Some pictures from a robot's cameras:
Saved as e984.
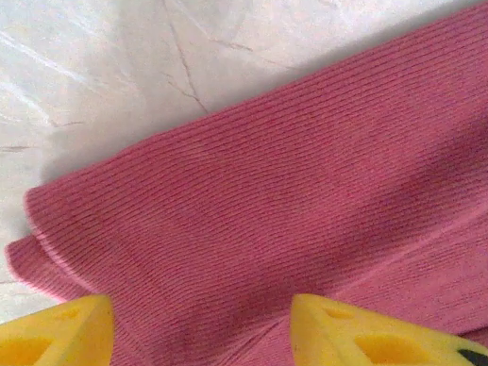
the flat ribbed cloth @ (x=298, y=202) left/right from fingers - Right: 3 centimeters.
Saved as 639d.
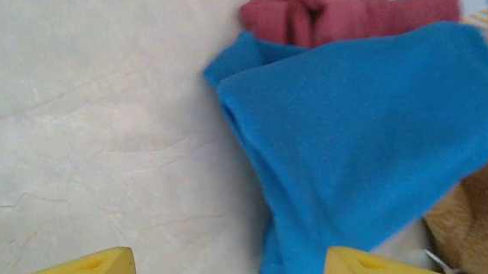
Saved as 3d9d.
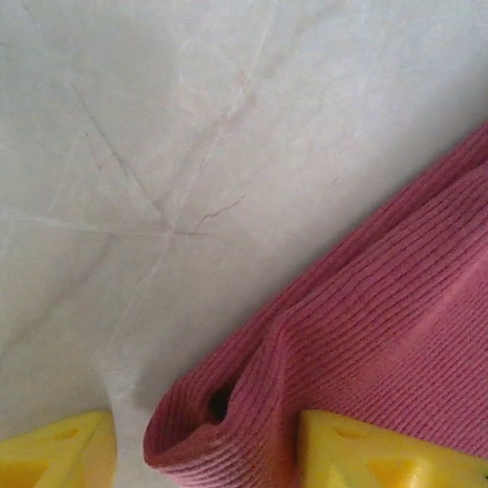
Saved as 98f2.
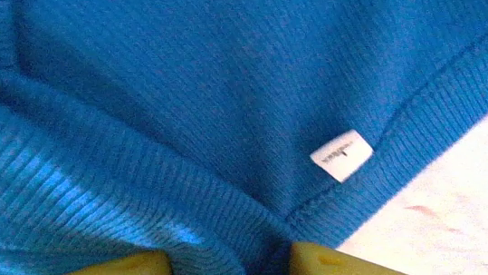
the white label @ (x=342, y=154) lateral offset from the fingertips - Right: 3 centimeters.
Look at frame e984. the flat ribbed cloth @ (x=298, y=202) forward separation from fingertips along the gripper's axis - 3 centimeters.
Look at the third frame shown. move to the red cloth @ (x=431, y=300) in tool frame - Right: 4 centimeters, up: 3 centimeters, forward: 1 centimeter.
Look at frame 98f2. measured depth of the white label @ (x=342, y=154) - 9 centimeters.
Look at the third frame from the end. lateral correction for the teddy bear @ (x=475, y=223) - Right.
